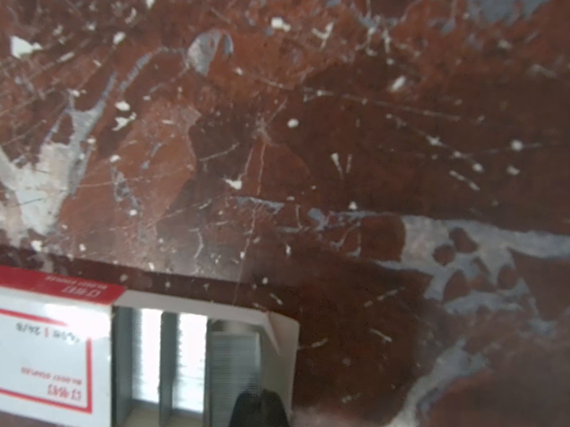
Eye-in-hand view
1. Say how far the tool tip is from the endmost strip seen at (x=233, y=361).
0.013 m
